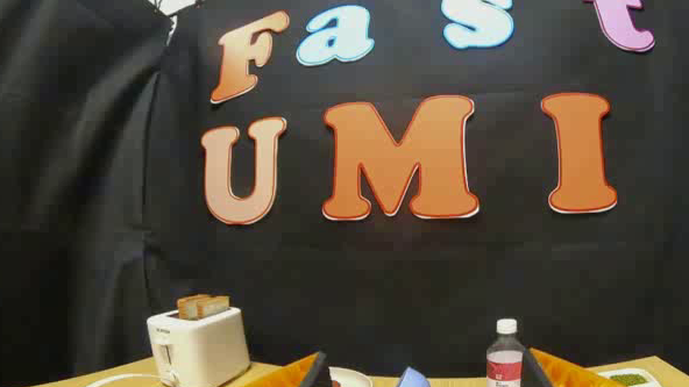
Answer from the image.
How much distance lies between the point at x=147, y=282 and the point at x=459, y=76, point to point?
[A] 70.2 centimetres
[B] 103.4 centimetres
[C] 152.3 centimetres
[B]
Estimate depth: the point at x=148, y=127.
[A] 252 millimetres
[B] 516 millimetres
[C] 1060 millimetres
[C]
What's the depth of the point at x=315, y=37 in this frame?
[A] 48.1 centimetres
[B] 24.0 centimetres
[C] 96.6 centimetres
[C]
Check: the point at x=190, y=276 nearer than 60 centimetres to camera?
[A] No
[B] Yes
[A]
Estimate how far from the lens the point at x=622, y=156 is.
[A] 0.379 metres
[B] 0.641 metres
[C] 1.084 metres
[B]
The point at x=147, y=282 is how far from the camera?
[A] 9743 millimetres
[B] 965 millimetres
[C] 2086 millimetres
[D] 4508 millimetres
[B]
